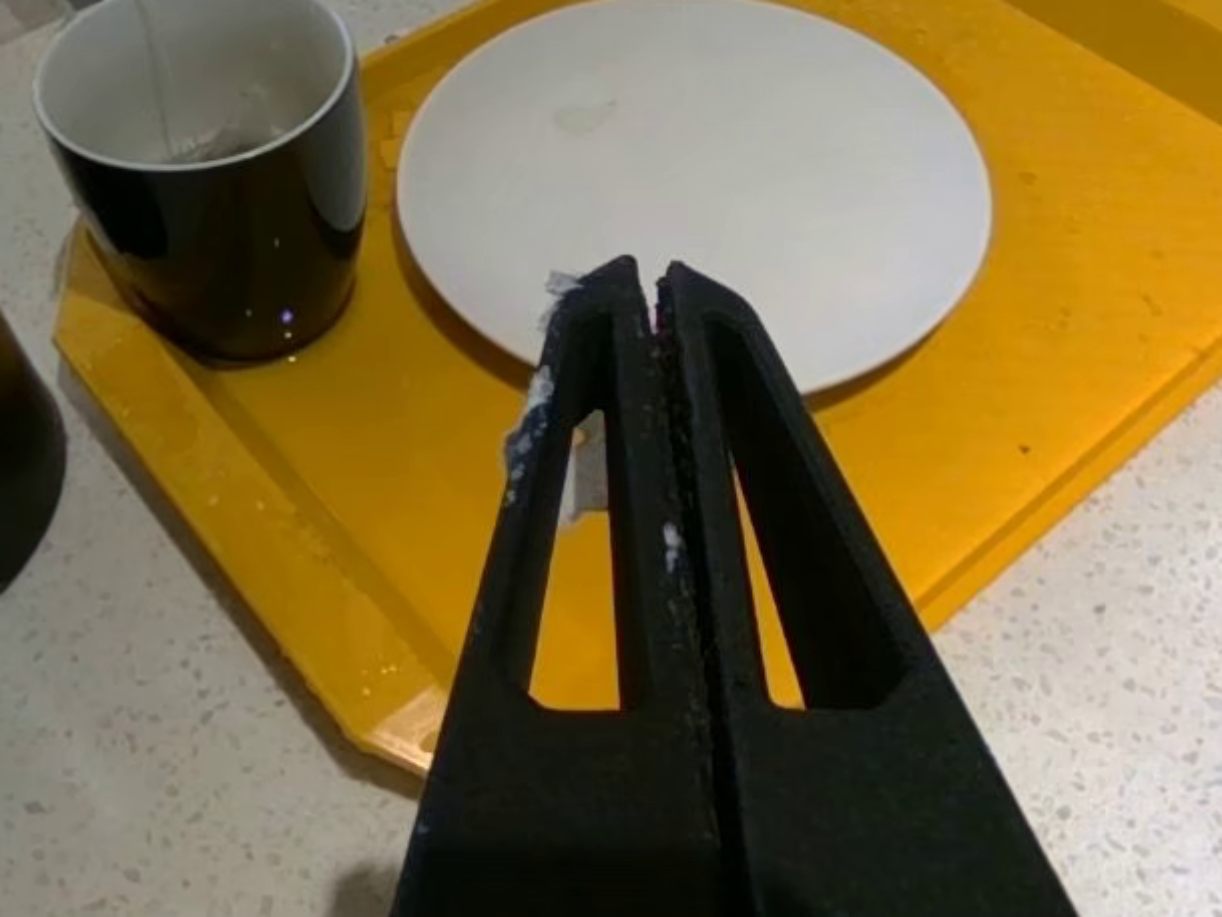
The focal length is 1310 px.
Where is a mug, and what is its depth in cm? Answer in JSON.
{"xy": [201, 115], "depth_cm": 42.5}
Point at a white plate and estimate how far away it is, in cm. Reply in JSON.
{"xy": [675, 125], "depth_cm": 49.0}
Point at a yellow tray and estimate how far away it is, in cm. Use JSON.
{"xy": [1192, 181], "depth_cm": 48.3}
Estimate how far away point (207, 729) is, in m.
0.337
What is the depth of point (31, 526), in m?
0.376
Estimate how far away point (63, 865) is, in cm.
31.4
